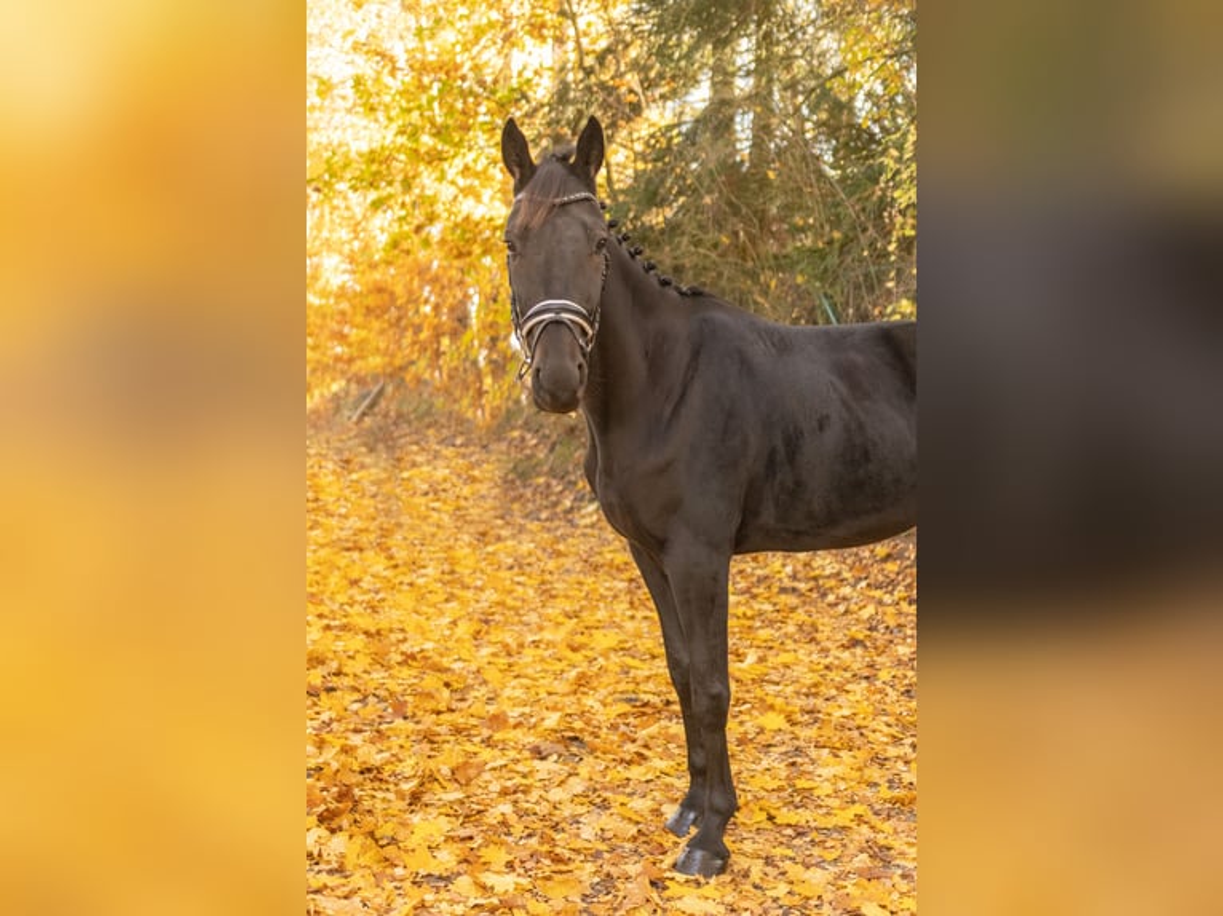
Relative to the camera, the horse at (700, 436) sits at a depth of 3.98 meters.
